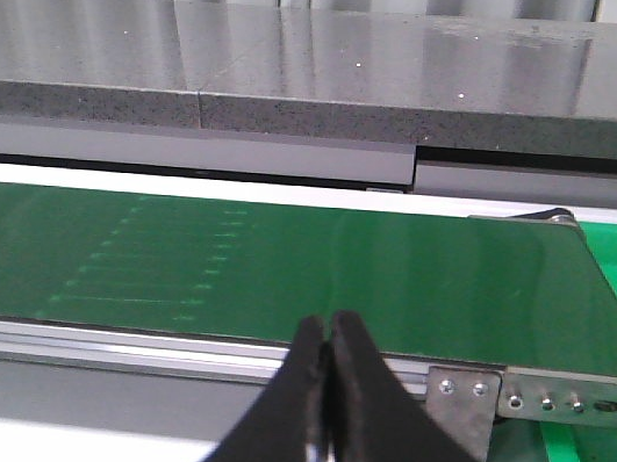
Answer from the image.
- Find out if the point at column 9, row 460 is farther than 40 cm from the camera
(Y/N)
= N
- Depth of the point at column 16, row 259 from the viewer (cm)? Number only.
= 34.7
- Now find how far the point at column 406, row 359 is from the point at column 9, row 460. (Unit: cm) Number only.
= 21.4
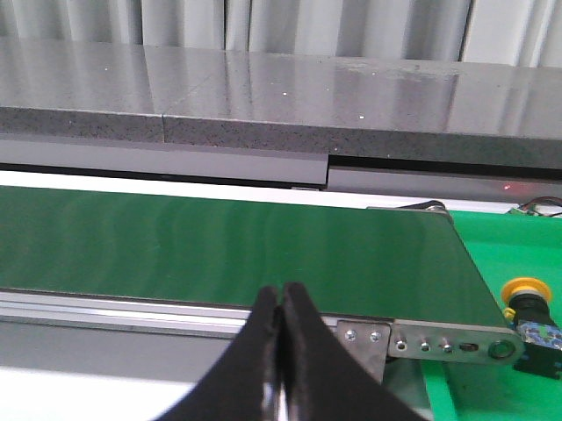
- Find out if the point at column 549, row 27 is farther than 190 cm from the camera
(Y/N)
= N
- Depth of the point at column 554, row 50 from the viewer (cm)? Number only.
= 106.2
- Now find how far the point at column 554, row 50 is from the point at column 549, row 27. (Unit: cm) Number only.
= 6.0
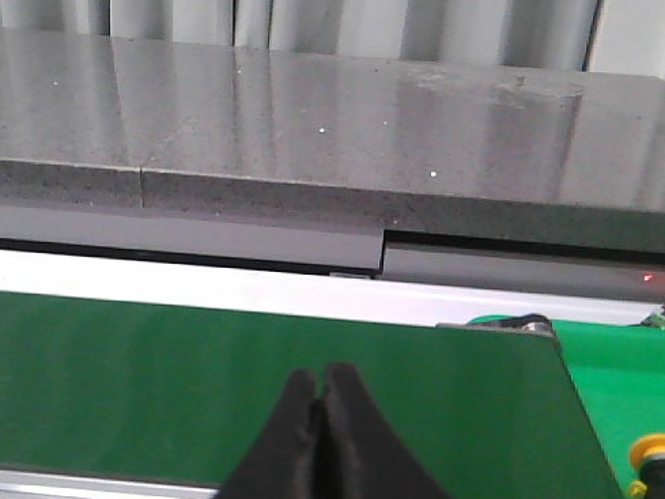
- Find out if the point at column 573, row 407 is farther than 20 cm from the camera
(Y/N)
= Y
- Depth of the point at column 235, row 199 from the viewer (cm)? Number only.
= 59.2
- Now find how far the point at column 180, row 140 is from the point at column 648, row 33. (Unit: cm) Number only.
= 82.6
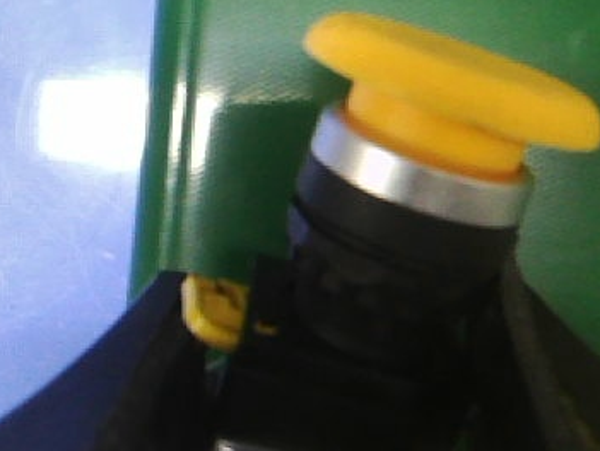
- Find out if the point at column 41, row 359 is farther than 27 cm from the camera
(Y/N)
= N
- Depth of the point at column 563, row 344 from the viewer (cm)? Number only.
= 10.1
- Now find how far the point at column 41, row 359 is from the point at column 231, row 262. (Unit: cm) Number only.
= 5.0
